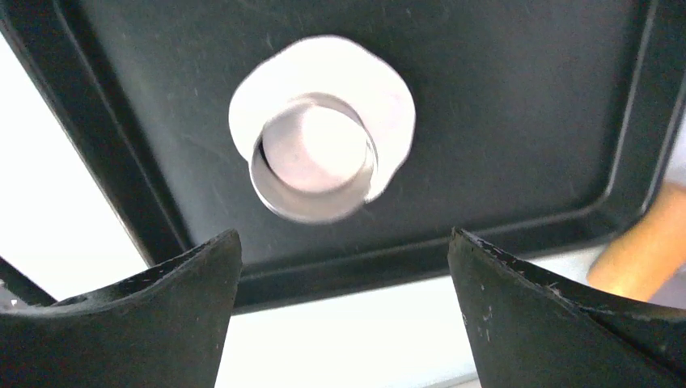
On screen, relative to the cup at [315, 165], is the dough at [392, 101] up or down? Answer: up
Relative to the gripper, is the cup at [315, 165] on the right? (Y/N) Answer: N
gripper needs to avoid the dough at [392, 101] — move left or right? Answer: left
